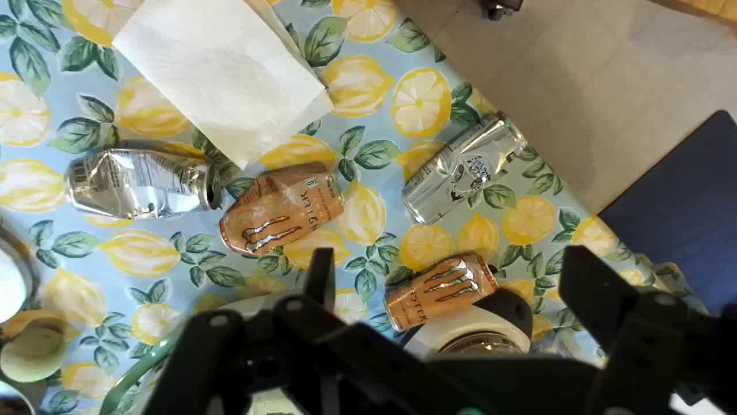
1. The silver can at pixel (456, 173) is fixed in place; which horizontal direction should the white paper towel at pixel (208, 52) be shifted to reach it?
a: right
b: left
a
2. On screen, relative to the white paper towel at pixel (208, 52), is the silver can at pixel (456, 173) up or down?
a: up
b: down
b
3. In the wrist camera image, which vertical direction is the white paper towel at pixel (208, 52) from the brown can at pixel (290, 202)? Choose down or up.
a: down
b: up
b
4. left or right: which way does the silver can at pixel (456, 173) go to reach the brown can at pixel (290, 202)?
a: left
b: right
a
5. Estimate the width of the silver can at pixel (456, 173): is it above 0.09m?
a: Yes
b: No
b
